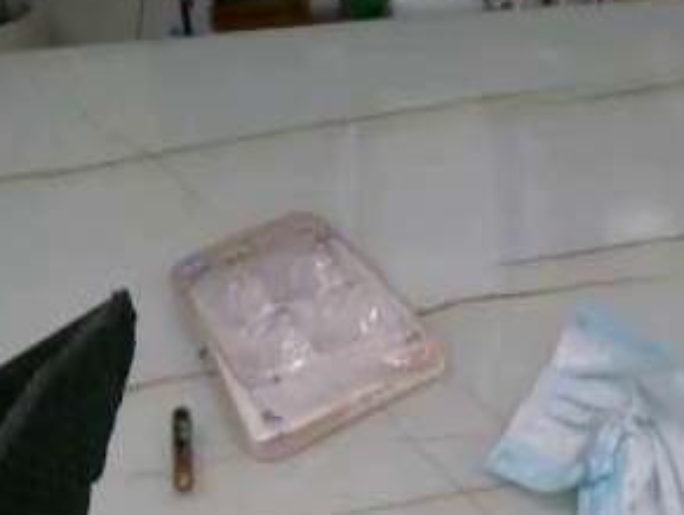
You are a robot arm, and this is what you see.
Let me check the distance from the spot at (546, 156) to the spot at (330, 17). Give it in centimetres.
55.4cm.
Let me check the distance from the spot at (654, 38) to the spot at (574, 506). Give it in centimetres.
50.1cm.
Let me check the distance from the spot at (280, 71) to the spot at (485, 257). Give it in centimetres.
38.5cm.
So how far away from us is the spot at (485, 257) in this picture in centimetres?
46.5cm.
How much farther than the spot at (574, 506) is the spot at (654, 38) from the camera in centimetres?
39.7cm.
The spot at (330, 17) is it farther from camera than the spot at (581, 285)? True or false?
True.
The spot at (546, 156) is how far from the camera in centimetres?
55.7cm.
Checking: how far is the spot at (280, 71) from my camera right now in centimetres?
79.1cm.
